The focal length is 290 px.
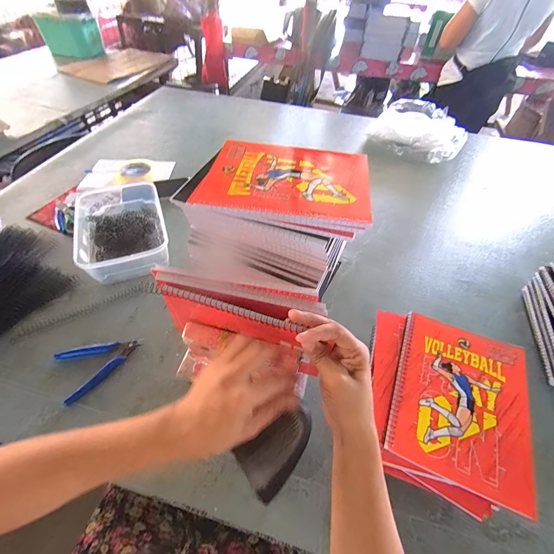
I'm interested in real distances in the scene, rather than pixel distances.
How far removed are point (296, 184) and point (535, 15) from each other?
5.843 ft

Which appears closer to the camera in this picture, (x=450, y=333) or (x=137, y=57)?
(x=450, y=333)

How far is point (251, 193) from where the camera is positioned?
33.5 centimetres

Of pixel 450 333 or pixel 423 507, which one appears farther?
pixel 450 333

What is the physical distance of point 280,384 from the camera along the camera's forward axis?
274 mm

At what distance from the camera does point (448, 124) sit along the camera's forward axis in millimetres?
975

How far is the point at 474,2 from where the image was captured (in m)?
1.336

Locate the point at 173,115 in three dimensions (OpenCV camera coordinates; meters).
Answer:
(-0.378, -0.590, 1.047)

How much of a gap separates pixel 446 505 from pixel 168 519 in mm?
423

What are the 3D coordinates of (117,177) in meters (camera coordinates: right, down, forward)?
(-0.421, -0.264, 0.758)

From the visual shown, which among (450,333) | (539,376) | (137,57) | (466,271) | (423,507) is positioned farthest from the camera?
(137,57)

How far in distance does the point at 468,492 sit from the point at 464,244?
1.813 ft

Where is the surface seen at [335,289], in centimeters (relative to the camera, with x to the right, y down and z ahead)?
(11.4, 2.5, 55.5)

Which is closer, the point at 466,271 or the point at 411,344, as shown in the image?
the point at 411,344

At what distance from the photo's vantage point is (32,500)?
0.249 metres

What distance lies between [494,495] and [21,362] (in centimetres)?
65.7

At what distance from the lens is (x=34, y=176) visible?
2.563ft

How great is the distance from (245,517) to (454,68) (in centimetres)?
206.1

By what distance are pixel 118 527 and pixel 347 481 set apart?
0.412 metres

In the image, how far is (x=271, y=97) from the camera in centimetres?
163.8

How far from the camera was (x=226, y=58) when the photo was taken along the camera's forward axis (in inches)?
83.35

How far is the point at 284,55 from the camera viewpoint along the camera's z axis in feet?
5.963

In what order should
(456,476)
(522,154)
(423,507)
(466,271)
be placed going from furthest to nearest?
1. (522,154)
2. (466,271)
3. (423,507)
4. (456,476)
